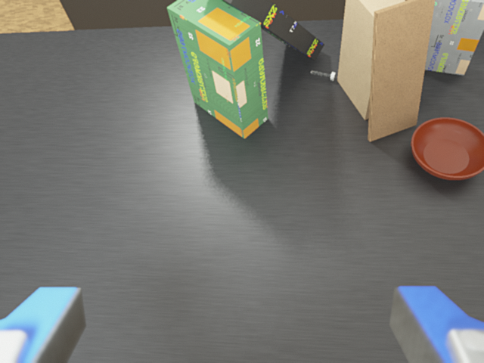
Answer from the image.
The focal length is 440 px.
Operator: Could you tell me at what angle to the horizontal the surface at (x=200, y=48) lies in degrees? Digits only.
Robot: 90
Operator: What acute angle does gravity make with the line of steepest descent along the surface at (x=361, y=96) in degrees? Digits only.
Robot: 0
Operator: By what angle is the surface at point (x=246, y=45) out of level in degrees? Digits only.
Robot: 90
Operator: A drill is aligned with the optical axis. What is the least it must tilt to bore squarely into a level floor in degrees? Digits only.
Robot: 33
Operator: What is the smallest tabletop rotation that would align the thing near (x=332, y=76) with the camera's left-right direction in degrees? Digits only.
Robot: 22
